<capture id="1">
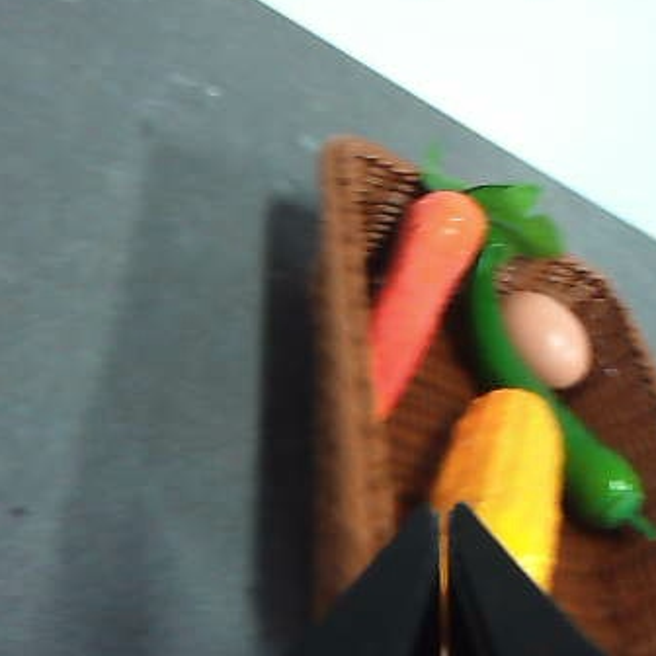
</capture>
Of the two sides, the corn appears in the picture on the right.
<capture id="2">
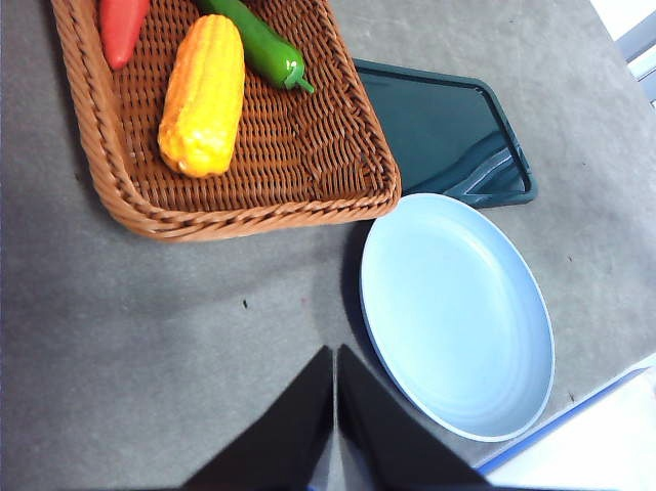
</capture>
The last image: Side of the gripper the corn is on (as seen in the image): left
